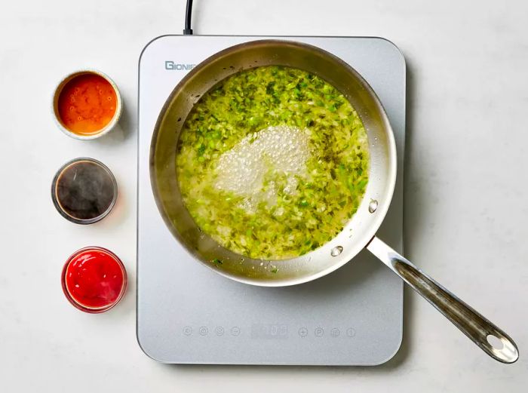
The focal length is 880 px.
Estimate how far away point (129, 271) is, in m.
0.982
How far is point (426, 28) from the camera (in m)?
0.982
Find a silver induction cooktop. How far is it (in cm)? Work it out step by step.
Location: (257, 311)
Edge pixels: (253, 38), (271, 363)
Apparent size = √((271 - 253)² + (363 - 38)²) = 325 px
Real size ≈ 35.8 cm
Distance = focal length × real size / apparent size = 880 × 35.8 / 325 = 96.9 cm
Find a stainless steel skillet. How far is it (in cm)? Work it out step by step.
Location: (355, 224)
Edge pixels: (177, 85), (515, 360)
Apparent size = √((515 - 177)² + (360 - 85)²) = 436 px
Real size ≈ 46.4 cm
Distance = focal length × real size / apparent size = 880 × 46.4 / 436 = 93.7 cm
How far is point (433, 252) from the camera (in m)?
0.984
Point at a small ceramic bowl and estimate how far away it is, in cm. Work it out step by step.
Location: (99, 131)
Edge pixels: (55, 90), (118, 121)
Apparent size = √((118 - 55)² + (121 - 90)²) = 70 px
Real size ≈ 7.6 cm
Distance = focal length × real size / apparent size = 880 × 7.6 / 70 = 95.5 cm
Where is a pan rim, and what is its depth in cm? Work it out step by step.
Location: (355, 244)
Edge pixels: (165, 102), (380, 222)
Apparent size = √((380 - 165)² + (222 - 102)²) = 246 px
Real size ≈ 25.6 cm
Distance = focal length × real size / apparent size = 880 × 25.6 / 246 = 91.6 cm
